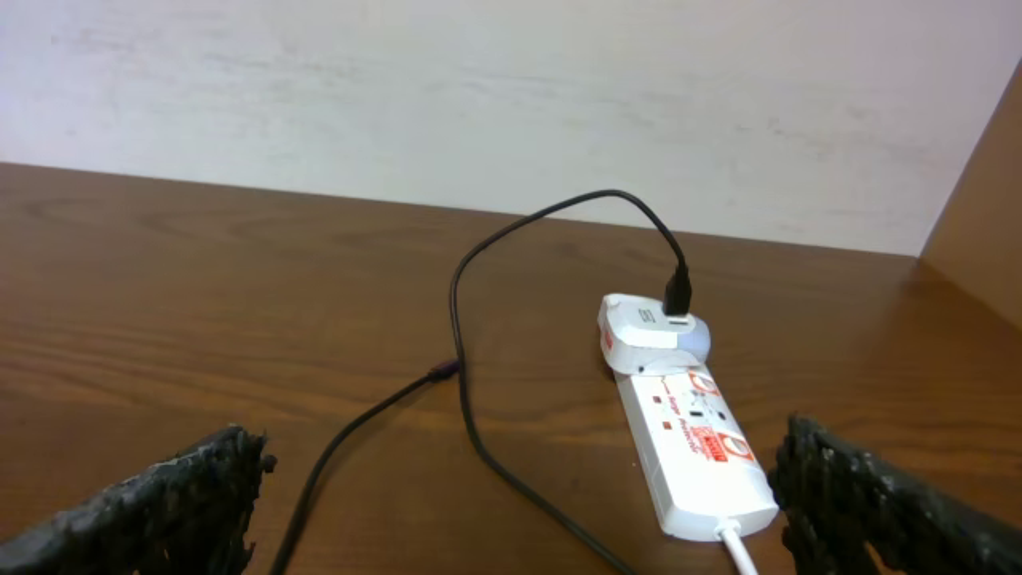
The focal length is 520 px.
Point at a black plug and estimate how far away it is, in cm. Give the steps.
Pixel: (679, 286)
Edges: (677, 267), (677, 315)
Span in pixels = 315 − 267 = 48 px
Physical span ≈ 3.4 cm
Distance = focal length × physical span / span in pixels = 520 × 3.4 / 48 = 36.8 cm
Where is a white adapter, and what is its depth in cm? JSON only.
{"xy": [711, 492], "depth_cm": 27.3}
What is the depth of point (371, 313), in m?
0.42
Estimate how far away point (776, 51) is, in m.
0.54
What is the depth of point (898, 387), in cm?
41.6
